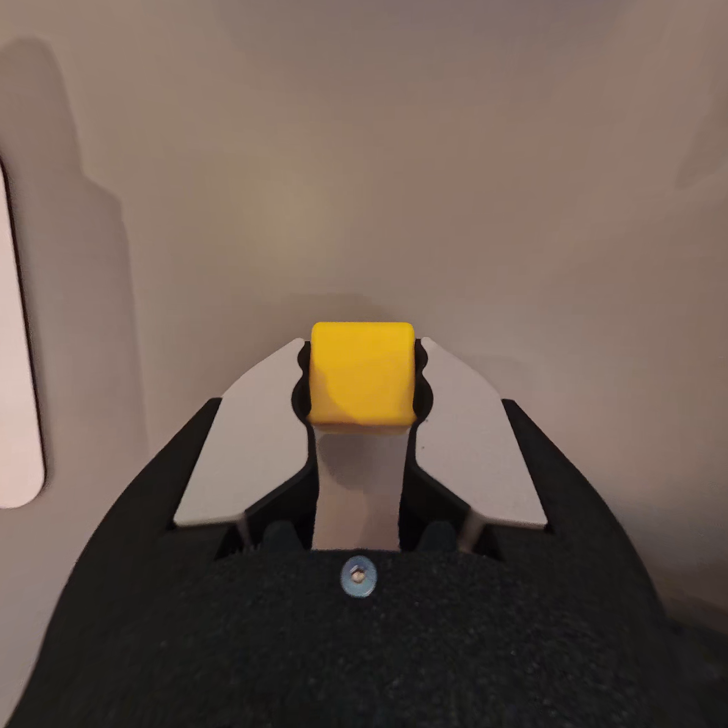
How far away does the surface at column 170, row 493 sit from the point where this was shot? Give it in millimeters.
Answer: 65
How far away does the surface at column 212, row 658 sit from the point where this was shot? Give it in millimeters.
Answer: 41
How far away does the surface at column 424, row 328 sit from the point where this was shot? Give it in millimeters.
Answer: 173
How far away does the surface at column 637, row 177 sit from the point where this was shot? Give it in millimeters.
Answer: 154
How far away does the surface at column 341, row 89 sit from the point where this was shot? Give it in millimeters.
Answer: 151
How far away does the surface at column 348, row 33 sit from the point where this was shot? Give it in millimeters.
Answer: 147
